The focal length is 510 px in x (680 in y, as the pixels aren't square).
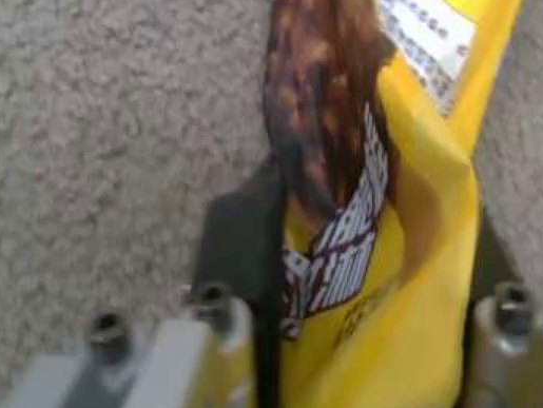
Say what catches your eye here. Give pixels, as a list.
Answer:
- yellow wrapper [410, 76]

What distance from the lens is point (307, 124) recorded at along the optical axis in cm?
11.8

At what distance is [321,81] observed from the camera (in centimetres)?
11.8

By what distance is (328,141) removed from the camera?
0.379ft

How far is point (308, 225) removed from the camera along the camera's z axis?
0.379ft

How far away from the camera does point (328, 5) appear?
120mm

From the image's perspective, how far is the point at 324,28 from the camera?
0.393ft

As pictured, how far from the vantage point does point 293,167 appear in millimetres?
119

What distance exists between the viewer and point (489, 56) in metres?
0.122
